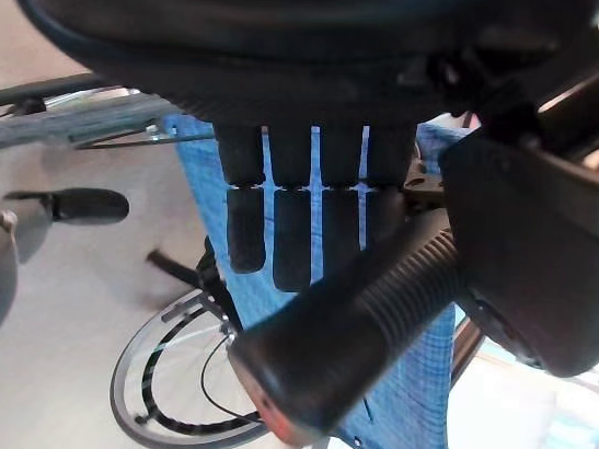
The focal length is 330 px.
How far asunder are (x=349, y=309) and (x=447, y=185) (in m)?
0.04

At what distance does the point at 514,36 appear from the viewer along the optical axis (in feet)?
0.17

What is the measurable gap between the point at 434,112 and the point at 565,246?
3.6cm

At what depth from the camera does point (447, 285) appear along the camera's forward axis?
8.4cm

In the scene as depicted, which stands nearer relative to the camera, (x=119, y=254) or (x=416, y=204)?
(x=416, y=204)

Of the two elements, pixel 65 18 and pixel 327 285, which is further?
pixel 327 285

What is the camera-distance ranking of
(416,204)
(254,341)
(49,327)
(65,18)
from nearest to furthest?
(65,18) → (254,341) → (416,204) → (49,327)

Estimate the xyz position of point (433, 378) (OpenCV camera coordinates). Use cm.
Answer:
(7.0, 8.0, 16.3)

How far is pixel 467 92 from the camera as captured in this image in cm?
5.9

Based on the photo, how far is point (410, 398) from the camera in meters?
0.17

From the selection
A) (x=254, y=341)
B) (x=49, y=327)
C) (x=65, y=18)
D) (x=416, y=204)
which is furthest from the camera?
(x=49, y=327)

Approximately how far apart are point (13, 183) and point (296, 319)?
0.72 m

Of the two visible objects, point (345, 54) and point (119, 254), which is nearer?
point (345, 54)

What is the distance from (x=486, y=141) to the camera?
60mm

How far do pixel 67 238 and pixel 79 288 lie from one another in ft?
0.34

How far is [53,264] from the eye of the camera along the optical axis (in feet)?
2.17

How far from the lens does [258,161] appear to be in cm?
12.6

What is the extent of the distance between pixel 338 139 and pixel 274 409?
78 millimetres

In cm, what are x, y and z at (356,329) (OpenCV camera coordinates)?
(1.3, 2.4, 7.5)

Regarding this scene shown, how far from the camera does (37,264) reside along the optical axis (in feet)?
2.13

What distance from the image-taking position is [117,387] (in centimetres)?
74.6

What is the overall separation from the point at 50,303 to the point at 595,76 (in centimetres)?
82.8

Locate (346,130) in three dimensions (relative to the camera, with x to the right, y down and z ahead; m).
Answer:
(0.014, -0.028, 0.100)
